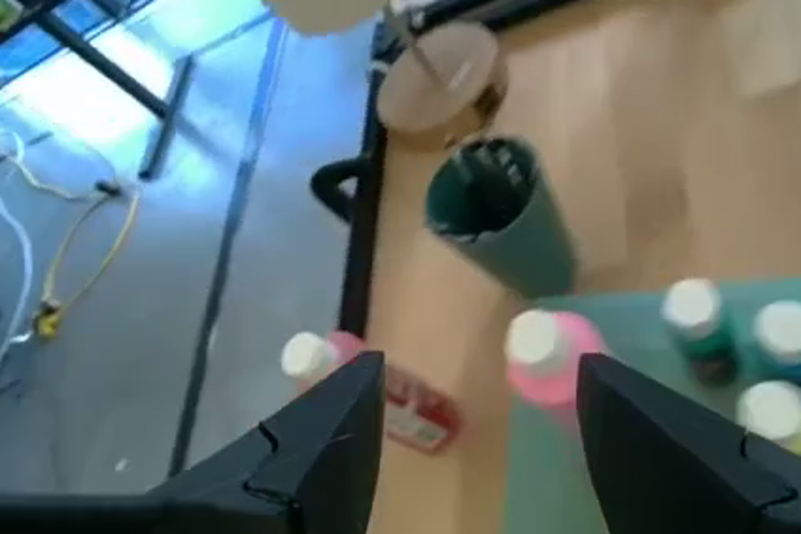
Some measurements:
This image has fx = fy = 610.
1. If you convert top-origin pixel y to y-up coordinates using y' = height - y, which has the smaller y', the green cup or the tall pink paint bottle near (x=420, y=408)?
The tall pink paint bottle
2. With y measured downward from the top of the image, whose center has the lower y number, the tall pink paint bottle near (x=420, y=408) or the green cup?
The green cup
